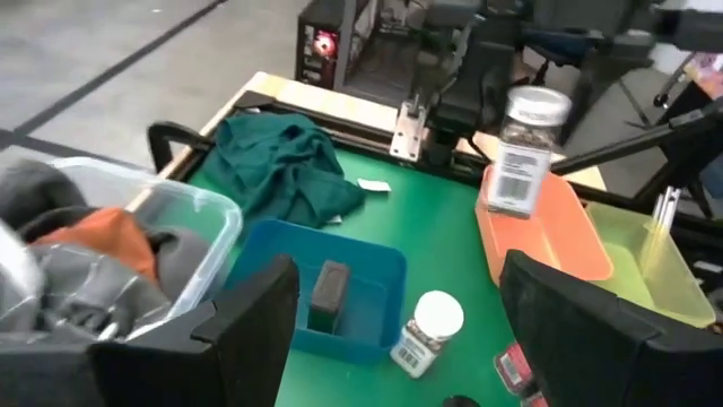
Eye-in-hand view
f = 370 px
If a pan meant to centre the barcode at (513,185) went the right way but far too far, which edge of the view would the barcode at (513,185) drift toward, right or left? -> left
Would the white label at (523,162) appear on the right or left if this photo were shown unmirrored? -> right
